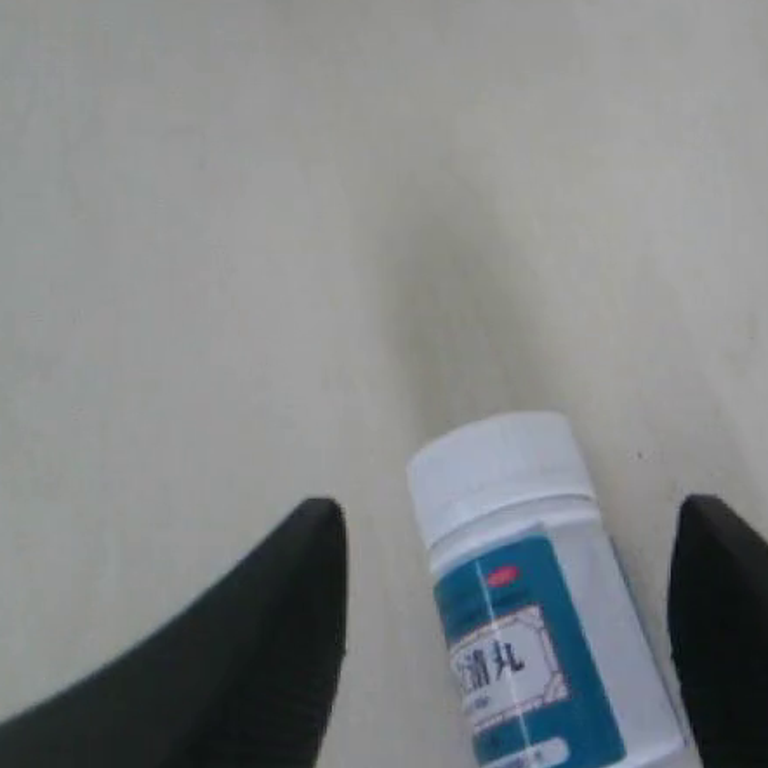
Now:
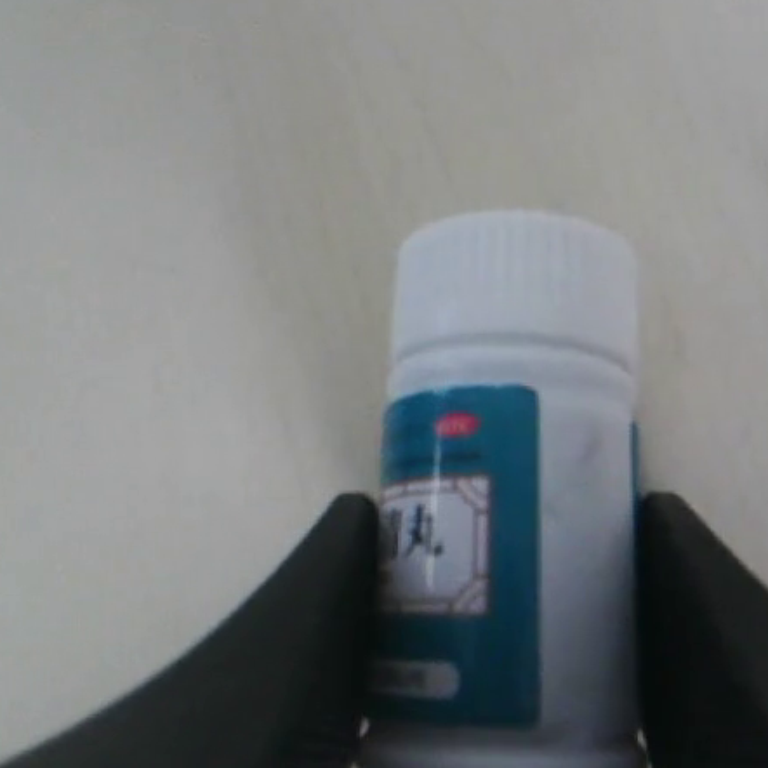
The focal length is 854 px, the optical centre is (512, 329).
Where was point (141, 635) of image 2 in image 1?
hidden
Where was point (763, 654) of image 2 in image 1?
on the gripper
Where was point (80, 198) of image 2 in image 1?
[215, 377]
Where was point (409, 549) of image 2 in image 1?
[498, 672]
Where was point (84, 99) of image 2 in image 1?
[217, 297]
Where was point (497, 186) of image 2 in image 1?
[541, 378]
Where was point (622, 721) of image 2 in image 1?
moved
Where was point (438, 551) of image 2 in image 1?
[521, 666]
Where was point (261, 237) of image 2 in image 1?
[359, 412]
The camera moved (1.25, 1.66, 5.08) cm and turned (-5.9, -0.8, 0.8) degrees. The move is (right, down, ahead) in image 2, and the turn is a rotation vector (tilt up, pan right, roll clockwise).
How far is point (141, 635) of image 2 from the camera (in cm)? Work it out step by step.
Same point in image 1: hidden, so can't triangulate
Depth ~ 14.1 cm
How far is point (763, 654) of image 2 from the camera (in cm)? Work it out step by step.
Same point in image 1: it moves with the camera, so can't triangulate
Depth ~ 7.9 cm
